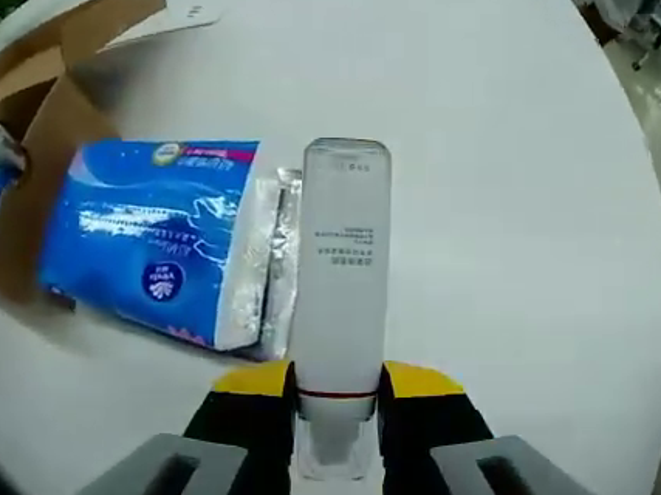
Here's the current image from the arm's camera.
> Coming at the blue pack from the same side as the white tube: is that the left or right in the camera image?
right
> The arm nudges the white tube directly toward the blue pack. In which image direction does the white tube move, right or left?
left
